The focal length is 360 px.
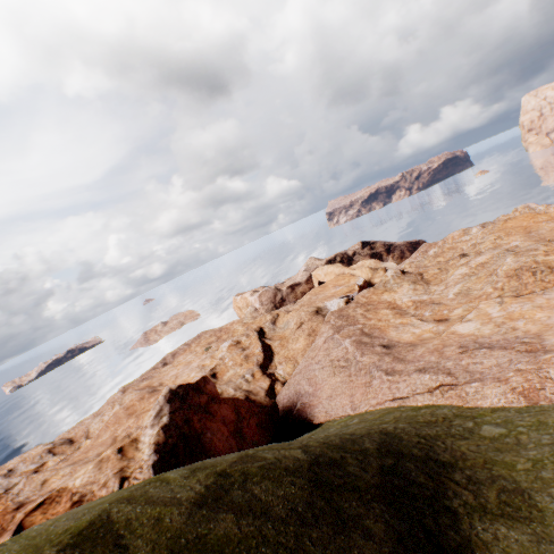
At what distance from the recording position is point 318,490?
10.7 m

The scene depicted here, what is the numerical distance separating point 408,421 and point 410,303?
76.3ft

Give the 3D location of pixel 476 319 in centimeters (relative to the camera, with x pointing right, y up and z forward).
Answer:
(1630, -357, 2925)

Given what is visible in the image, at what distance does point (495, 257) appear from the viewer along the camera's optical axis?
4096cm

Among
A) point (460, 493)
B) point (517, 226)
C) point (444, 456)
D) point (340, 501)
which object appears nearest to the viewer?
point (340, 501)

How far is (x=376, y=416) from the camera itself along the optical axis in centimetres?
2409

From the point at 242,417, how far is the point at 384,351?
1358 centimetres

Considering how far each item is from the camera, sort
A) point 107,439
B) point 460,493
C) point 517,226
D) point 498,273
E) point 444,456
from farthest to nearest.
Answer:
point 517,226
point 498,273
point 107,439
point 444,456
point 460,493

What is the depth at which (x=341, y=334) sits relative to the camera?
38222mm

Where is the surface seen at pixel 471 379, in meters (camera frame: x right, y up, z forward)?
(12.25, -6.53, 22.50)

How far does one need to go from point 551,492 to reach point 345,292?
162ft

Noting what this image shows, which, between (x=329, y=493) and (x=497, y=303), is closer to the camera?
(x=329, y=493)

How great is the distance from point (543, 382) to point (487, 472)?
364 inches

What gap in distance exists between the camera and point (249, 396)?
126 feet

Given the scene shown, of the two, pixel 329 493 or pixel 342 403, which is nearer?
pixel 329 493

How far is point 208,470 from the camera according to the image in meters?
11.5

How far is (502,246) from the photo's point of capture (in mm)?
43900

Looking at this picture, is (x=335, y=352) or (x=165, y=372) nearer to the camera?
(x=335, y=352)

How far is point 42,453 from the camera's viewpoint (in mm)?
40937

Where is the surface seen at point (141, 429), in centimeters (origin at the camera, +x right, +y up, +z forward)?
(-839, -954, 2273)

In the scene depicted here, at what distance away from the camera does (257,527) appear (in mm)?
8972

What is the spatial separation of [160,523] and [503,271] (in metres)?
36.0

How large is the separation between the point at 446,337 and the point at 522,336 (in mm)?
5659
